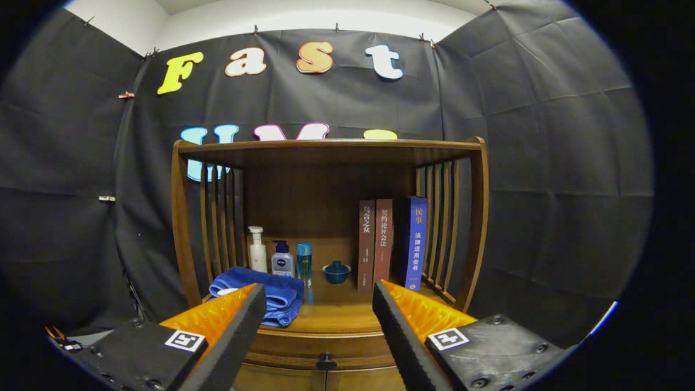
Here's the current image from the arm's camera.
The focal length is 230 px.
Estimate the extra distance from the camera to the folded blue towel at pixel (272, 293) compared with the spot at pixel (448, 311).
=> 31.0 cm.
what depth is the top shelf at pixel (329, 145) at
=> 35.4 cm.
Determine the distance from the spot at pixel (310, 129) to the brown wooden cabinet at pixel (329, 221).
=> 58.9 cm.
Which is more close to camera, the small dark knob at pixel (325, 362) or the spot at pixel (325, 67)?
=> The small dark knob at pixel (325, 362).
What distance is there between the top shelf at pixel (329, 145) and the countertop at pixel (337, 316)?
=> 38.1 cm.
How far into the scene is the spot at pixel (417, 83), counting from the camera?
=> 116.1 cm.
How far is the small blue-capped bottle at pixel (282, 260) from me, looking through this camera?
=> 57.8 cm.
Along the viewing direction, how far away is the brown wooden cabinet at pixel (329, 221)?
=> 69.8 cm.
